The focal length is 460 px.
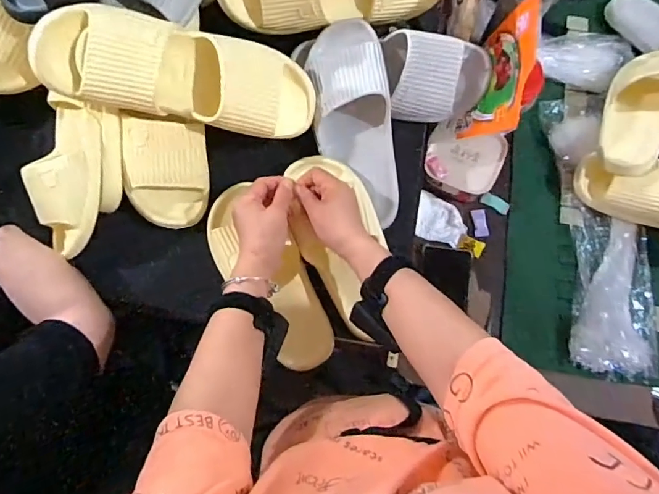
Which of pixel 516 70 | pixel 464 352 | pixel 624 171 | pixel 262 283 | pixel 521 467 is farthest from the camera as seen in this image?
pixel 624 171

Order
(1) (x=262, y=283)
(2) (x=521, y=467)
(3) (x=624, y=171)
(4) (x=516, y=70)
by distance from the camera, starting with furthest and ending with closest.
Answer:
(3) (x=624, y=171) > (4) (x=516, y=70) > (1) (x=262, y=283) > (2) (x=521, y=467)

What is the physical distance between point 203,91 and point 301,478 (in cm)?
43.5

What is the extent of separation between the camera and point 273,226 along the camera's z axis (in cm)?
52.6

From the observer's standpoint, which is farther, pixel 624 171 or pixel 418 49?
pixel 624 171

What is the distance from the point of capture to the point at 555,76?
0.80 meters

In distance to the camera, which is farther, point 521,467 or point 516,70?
point 516,70

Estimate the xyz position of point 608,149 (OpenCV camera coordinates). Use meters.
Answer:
(0.430, -0.150, 0.711)

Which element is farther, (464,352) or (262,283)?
(262,283)

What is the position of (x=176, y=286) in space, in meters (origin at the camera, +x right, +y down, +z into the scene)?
(-0.216, 0.056, 0.651)

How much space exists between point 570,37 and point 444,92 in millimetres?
386

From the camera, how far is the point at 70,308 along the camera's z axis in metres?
0.55

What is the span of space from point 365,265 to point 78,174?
0.36m

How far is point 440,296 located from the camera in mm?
430

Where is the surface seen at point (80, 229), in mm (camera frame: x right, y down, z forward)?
(-299, -21, 554)

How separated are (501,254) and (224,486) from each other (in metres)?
0.57

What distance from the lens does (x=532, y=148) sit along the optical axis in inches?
30.20

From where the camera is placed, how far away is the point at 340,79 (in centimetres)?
58.5

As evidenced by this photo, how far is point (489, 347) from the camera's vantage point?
14.64 inches

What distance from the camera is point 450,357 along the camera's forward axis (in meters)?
0.38

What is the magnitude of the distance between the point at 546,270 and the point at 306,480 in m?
0.53

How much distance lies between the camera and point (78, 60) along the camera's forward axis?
1.652 ft

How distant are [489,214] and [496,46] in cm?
25.5
